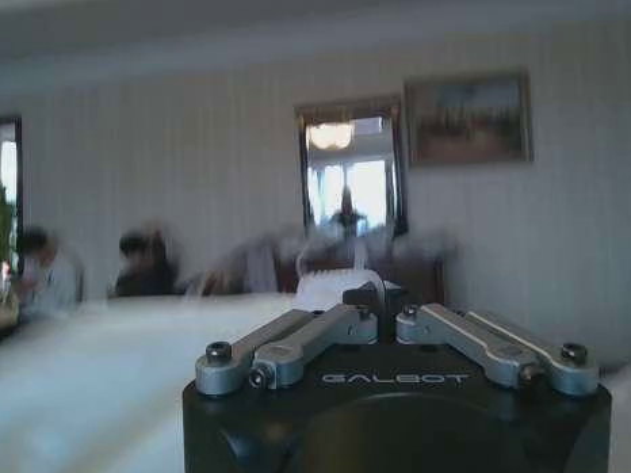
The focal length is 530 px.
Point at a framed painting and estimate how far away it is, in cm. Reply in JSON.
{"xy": [467, 119], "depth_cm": 350.6}
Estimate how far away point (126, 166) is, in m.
4.052
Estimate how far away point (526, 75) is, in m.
3.442
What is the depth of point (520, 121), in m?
3.430
